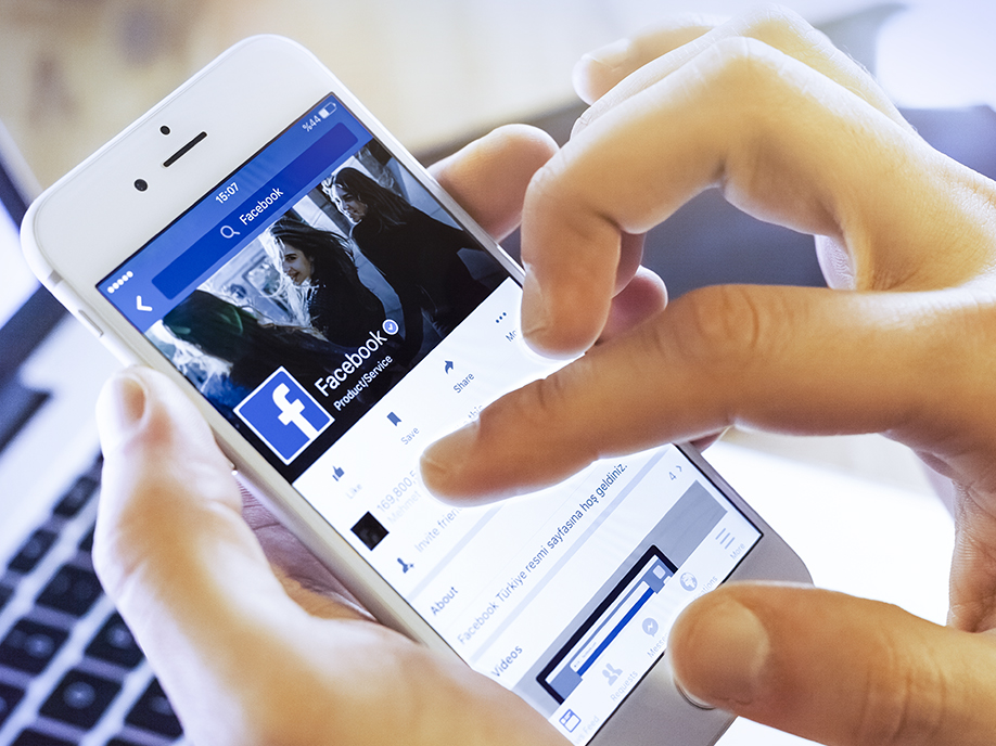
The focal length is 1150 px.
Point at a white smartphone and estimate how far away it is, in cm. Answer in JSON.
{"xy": [384, 373], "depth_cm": 17.6}
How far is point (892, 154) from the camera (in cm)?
16.6
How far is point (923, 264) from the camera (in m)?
0.164
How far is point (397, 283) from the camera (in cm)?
17.8
